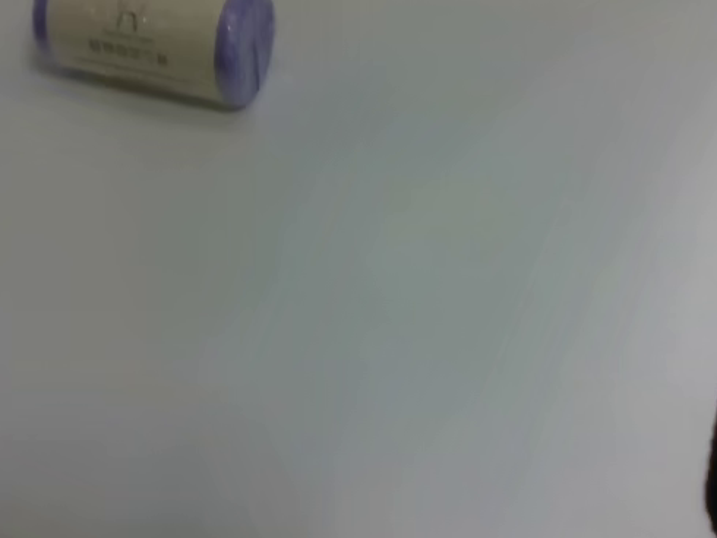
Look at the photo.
In this image, the depth of pixel x=602, y=374 is roughly forty centimetres.
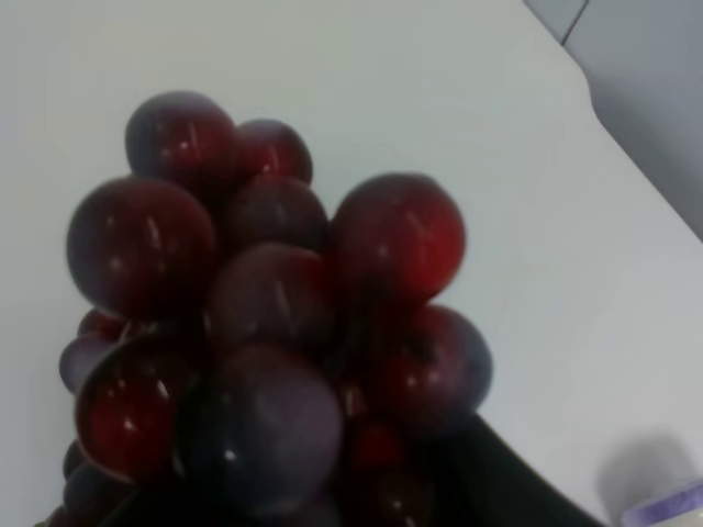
In this image, the depth of pixel x=419, y=70 is roughly forty-three centimetres.
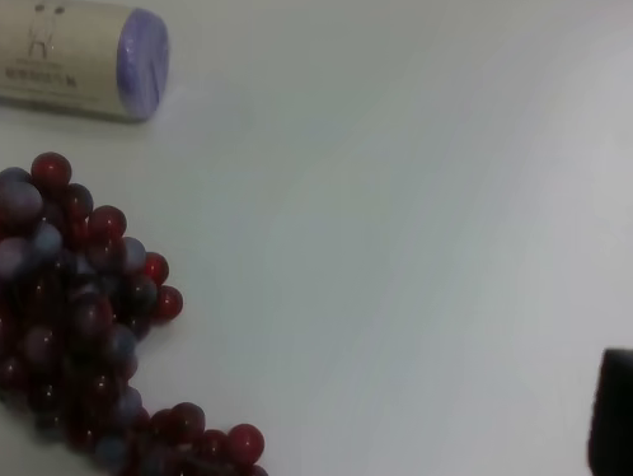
In this image, the depth of pixel x=347, y=237 is roughly forty-four centimetres.
